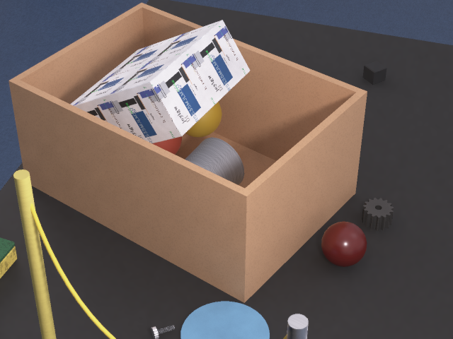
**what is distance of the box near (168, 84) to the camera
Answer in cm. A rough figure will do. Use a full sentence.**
Relative to the camera, the box near (168, 84) sits at a depth of 115 centimetres.

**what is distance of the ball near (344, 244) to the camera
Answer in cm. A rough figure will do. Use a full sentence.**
Relative to the camera, the ball near (344, 244) sits at a depth of 117 centimetres.

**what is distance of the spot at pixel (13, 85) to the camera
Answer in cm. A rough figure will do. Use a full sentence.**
Relative to the camera, the spot at pixel (13, 85) sits at a depth of 123 centimetres.

